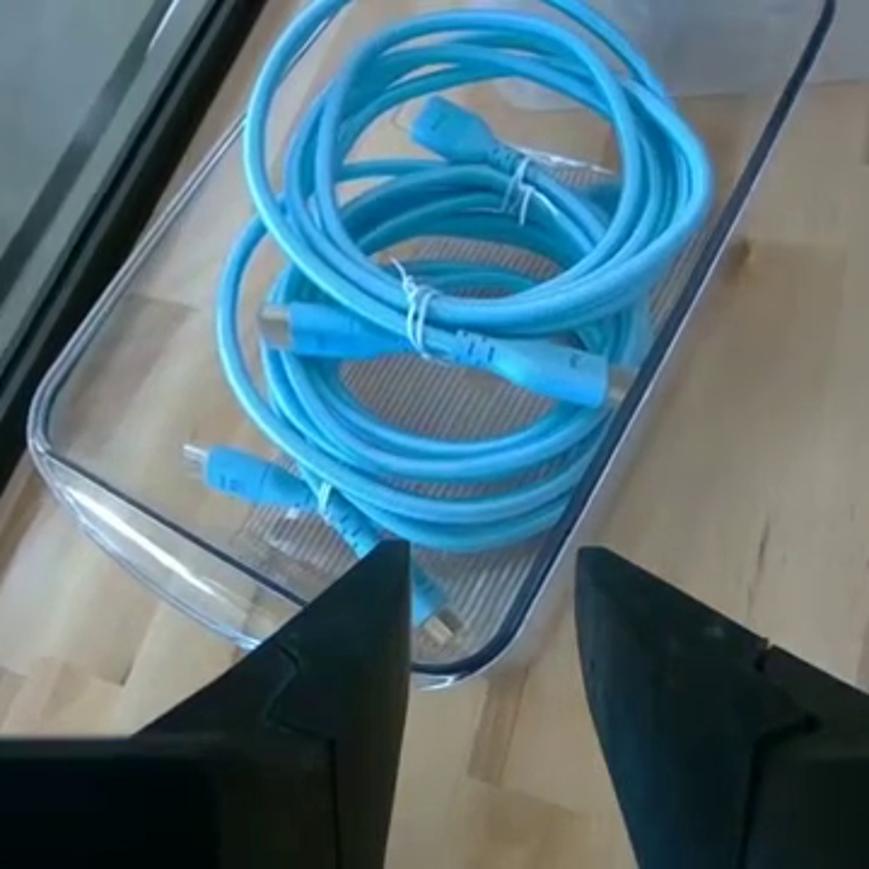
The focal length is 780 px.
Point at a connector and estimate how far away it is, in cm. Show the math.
Pixel: (315, 329)
Opposite edges: (261, 325), (402, 337)
Span in the image = √((402 − 261)² + (337 − 325)²) = 142 px
Real span ≈ 4.6 cm
Distance = focal length × real span ÷ span in the image = 780 × 4.6 ÷ 142 = 25.3 cm
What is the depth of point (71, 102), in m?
2.006
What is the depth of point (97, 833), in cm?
3.7
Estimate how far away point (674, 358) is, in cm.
29.8
